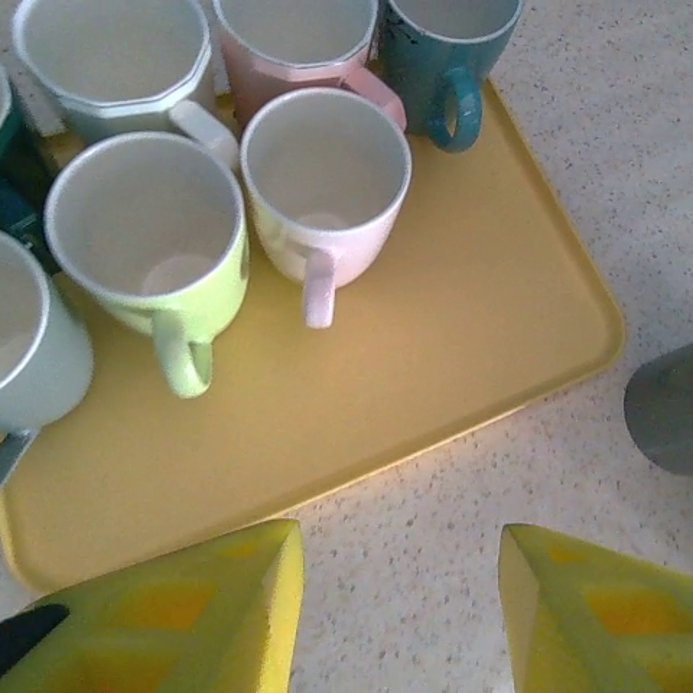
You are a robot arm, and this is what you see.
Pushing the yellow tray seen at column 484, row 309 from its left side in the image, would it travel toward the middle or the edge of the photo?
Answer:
The edge.
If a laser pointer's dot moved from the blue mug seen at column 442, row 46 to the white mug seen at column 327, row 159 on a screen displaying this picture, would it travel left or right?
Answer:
Left.
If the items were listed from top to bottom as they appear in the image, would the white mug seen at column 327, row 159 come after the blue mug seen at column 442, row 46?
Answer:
Yes.
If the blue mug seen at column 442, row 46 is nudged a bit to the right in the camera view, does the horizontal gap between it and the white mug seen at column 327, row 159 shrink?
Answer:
No.
